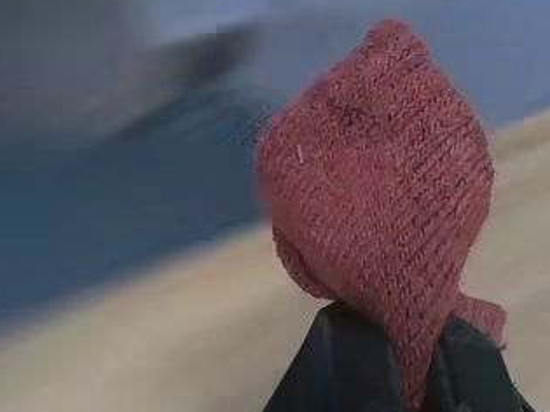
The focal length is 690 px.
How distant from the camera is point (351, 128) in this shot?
0.291ft

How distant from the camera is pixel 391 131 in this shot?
3.47 inches

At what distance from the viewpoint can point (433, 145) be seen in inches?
3.45

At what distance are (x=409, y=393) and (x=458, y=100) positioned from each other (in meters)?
0.042

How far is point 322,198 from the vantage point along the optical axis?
0.083 meters

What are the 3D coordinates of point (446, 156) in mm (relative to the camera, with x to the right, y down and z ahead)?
(22, -6, 87)

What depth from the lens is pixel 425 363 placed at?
73 millimetres

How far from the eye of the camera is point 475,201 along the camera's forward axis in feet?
0.282

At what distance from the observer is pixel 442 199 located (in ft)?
0.275

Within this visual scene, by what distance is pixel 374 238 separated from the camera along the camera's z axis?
0.079m

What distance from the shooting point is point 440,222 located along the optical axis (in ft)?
0.270

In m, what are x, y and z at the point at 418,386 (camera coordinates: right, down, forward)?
(0.016, 0.020, 0.072)

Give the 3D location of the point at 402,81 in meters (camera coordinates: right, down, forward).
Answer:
(0.017, -0.017, 0.092)

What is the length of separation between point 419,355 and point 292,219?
0.90 inches
